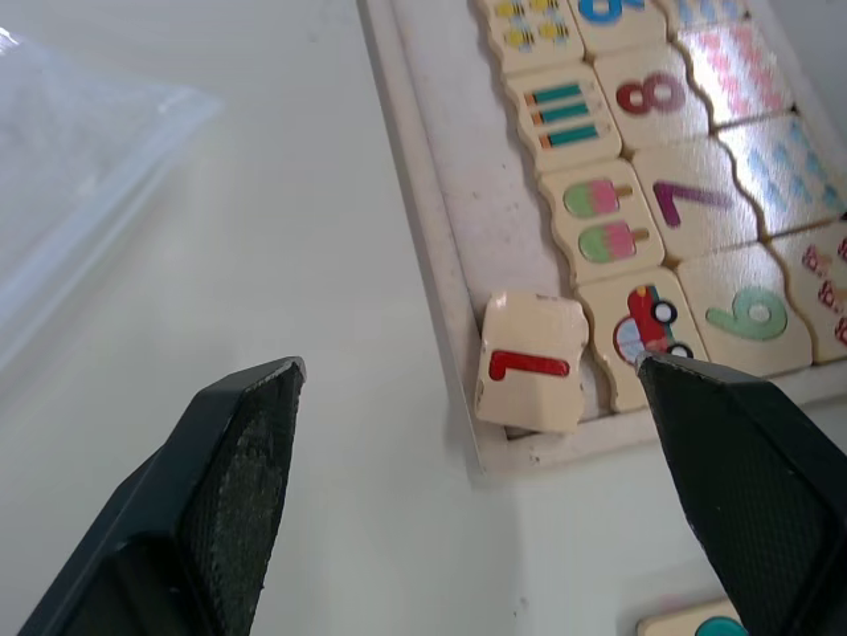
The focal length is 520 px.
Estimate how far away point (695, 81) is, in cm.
16.0
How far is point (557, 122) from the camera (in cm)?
15.8
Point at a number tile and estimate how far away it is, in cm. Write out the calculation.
Position in the image: (755, 334)
Edges: (723, 252), (770, 375)
Span in the image = sqrt((770 - 723)**2 + (375 - 252)**2) = 132 px
Real span ~ 3.5 cm
Depth = focal length * real span / span in the image = 520 * 3.5 / 132 = 13.8 cm
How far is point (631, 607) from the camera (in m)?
0.12
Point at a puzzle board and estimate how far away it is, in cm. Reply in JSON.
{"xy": [478, 211], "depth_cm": 15.5}
